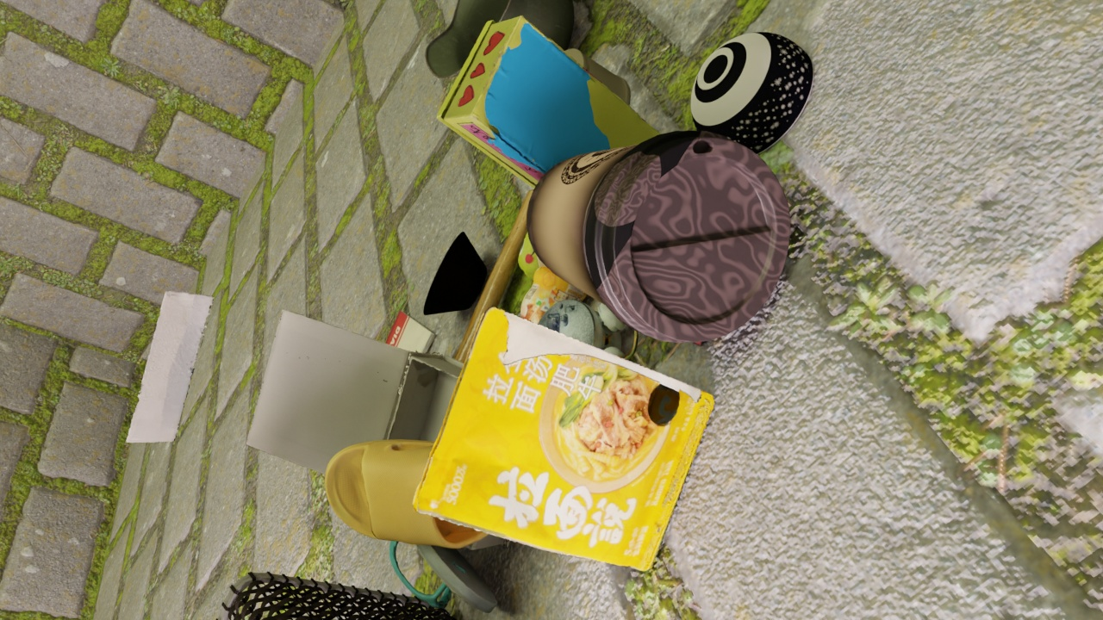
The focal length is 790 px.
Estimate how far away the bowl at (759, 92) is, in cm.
74.3
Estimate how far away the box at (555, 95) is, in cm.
83.5
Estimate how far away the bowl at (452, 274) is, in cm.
106.2
